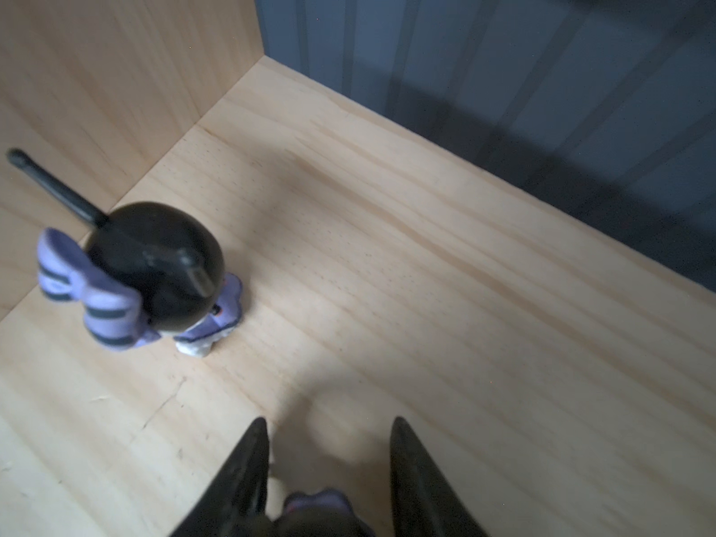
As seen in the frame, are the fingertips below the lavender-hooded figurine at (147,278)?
yes
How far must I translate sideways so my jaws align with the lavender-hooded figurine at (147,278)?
1.6 in left
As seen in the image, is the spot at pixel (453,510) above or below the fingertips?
below
